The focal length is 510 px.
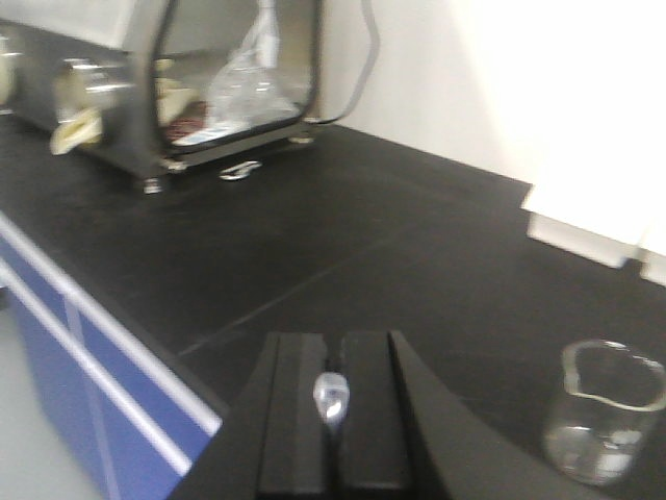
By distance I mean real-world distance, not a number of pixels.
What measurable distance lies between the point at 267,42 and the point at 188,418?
2.250 ft

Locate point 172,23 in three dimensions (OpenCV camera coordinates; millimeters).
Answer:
(-244, -323, 790)

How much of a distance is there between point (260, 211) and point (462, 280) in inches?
13.53

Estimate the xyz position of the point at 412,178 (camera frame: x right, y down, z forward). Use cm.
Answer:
(15.5, -10.7, 98.7)

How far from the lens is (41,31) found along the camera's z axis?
89.8 centimetres

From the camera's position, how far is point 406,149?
1.131 meters

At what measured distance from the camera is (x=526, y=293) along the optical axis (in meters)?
0.666

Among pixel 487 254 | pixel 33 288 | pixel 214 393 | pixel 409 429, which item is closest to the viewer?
pixel 409 429

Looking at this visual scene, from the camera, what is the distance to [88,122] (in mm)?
849

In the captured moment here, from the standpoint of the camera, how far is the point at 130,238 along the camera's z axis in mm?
751

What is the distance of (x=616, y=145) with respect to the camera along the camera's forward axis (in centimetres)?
74.5

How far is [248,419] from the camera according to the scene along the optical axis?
8.7cm

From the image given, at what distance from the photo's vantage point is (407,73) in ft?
3.592

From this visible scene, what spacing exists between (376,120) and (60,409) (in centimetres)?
94.7

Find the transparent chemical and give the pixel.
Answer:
(331, 398)

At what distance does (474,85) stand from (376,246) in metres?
0.444

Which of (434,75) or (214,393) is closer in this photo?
(214,393)

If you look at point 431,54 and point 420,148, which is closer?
point 431,54

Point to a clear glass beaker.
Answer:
[604, 410]
